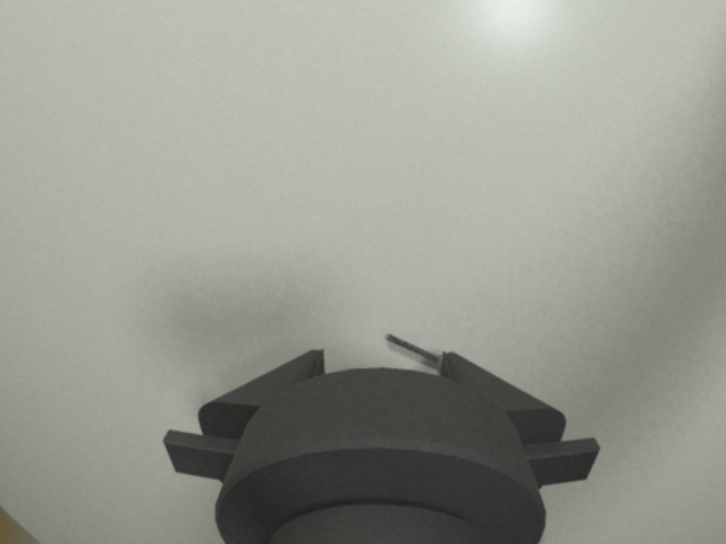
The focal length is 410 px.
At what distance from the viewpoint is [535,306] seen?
0.157 meters

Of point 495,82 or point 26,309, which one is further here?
point 26,309

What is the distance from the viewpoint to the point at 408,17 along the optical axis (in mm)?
123

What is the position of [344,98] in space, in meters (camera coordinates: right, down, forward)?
(-0.007, -0.062, 0.136)

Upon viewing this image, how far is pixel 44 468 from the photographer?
9.82 inches

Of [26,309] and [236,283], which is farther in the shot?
[26,309]

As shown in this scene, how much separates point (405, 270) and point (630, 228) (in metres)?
0.096

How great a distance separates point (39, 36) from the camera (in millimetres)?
131

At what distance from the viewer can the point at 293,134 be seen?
142 mm

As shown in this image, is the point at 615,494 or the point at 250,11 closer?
the point at 250,11

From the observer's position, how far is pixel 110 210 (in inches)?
6.25

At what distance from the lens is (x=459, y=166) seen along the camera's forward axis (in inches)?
5.53

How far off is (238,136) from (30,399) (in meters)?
0.253

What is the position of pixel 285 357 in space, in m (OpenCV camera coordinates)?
(-0.035, 0.038, 0.176)

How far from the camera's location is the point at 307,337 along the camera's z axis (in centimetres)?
17.1

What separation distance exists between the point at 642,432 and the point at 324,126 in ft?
0.744

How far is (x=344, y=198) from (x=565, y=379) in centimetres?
12.9

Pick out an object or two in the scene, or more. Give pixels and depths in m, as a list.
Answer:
- bolt (415, 349): 0.165 m
